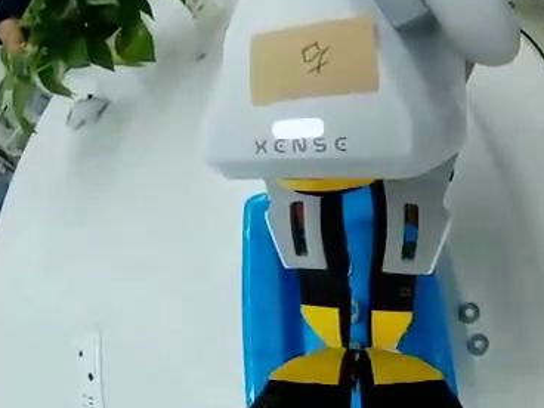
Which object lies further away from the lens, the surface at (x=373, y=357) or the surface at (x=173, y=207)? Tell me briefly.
The surface at (x=173, y=207).

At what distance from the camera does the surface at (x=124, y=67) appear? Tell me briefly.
It's about 0.615 metres away.

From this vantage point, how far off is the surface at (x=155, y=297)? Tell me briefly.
About 0.287 metres from the camera.

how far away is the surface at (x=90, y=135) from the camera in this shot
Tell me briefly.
The depth is 0.515 metres.

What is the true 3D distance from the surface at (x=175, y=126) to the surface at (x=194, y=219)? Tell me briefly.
Roughly 0.160 metres in a straight line.

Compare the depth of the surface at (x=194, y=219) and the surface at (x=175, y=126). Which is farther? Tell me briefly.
Looks like the surface at (x=175, y=126).

